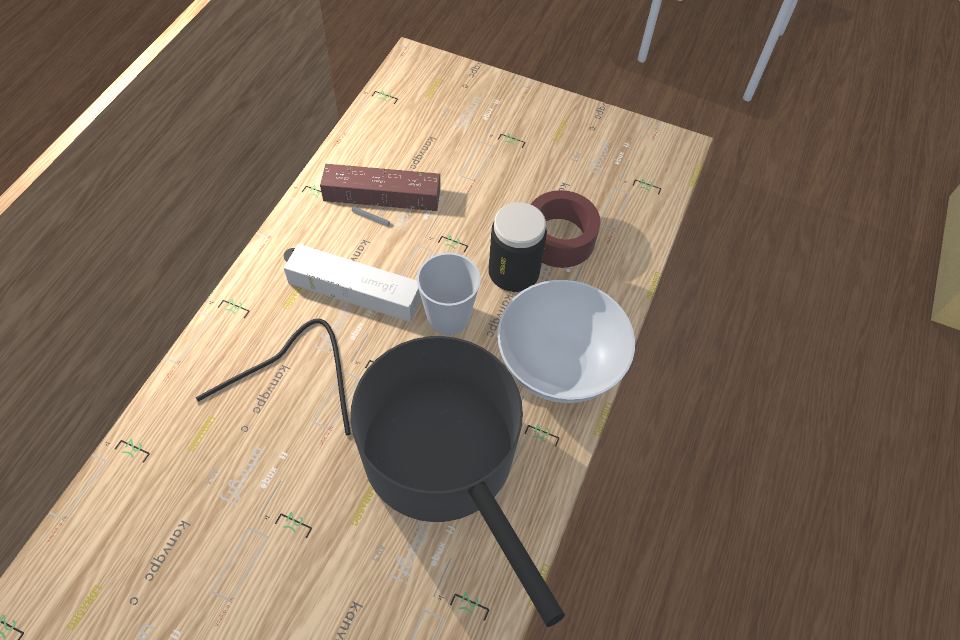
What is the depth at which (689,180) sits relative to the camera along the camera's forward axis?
125.8cm

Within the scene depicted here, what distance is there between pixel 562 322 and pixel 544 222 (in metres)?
0.145

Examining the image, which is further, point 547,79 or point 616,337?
point 547,79

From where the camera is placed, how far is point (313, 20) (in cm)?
144.5

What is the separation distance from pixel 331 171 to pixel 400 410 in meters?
0.401

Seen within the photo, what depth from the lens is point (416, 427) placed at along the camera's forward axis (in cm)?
101.6

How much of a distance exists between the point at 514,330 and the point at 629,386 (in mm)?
1046

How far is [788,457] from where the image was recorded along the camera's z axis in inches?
77.03

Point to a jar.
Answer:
(517, 246)

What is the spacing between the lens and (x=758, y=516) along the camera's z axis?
187.5 cm

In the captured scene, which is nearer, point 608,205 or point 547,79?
point 608,205

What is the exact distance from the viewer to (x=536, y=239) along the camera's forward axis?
103.8cm

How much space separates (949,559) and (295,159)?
1.741 m

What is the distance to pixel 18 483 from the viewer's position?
3.750 feet

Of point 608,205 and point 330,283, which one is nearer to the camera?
point 330,283

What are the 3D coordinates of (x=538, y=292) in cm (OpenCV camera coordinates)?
(8.0, -3.8, 107.3)

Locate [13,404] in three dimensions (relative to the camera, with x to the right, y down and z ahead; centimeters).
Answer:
(-64.0, 11.6, 107.3)

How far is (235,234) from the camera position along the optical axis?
4.799ft
